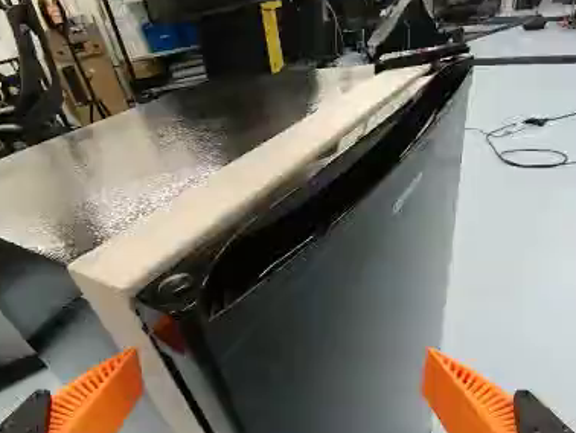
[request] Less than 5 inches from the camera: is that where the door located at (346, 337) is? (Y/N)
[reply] N
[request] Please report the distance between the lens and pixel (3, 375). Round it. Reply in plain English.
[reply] Pixel (3, 375) has a depth from the camera of 45 inches.
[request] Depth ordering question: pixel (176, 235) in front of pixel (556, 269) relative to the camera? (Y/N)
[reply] Y
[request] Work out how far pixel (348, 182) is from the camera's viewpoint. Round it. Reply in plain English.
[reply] From the viewpoint of this photo, pixel (348, 182) is 10 inches away.
